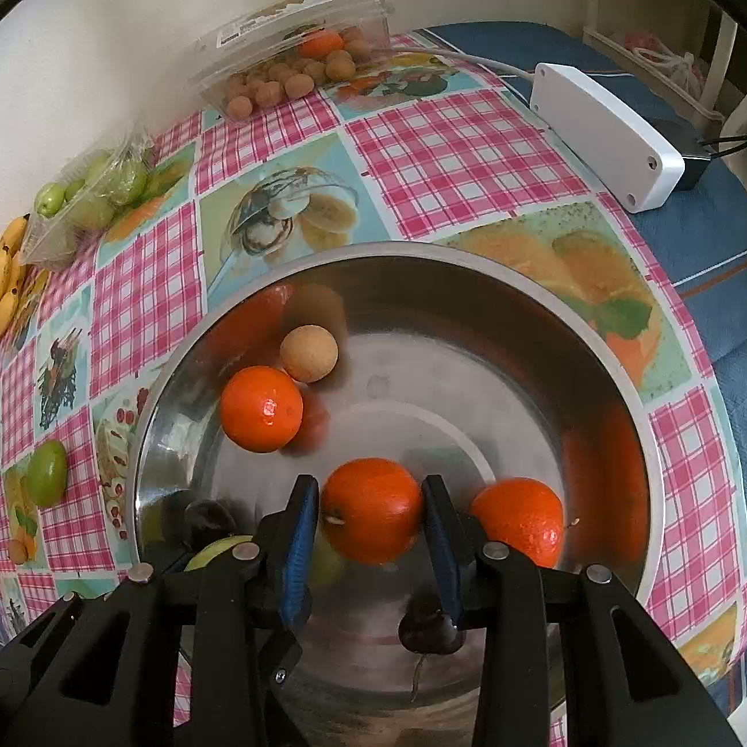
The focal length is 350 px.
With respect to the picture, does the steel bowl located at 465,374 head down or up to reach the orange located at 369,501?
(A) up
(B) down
(B) down
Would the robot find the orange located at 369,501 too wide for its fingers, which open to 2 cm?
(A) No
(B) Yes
(B) Yes
